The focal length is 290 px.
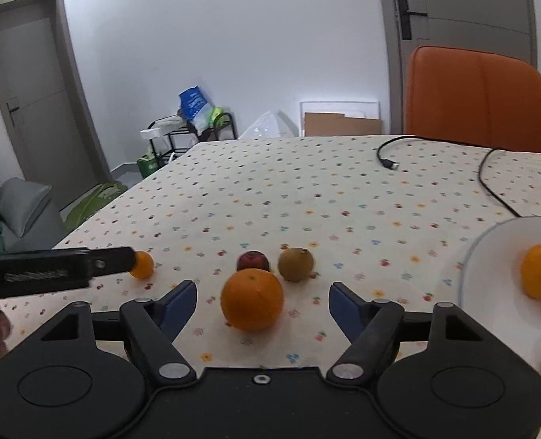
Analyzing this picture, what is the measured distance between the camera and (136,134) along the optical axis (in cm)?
232.7

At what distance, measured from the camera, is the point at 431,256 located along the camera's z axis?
8.53 inches

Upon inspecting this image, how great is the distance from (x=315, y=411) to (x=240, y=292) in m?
0.138

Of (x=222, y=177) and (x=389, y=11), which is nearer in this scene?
(x=222, y=177)

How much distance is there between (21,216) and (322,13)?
1919 millimetres

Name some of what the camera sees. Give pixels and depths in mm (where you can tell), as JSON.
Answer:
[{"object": "small orange", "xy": [141, 265]}, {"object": "apple", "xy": [252, 261], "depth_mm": 225}, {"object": "white plate", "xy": [491, 247], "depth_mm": 167}]

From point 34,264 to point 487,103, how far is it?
0.732m

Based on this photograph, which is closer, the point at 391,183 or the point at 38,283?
the point at 38,283

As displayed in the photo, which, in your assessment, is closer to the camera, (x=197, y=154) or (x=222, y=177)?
(x=222, y=177)

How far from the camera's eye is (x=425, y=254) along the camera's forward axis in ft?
0.721

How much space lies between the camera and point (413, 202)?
0.284m

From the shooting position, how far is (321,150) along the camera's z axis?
433 millimetres

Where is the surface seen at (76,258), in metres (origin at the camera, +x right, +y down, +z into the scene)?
(-0.113, 0.023, 0.145)

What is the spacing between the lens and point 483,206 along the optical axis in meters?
0.257

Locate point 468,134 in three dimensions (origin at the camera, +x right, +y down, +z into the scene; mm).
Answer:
(386, -164, 466)

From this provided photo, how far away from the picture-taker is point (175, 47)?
5.681 ft

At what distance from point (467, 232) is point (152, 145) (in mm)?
2151

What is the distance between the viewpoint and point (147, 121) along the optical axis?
2.201 m
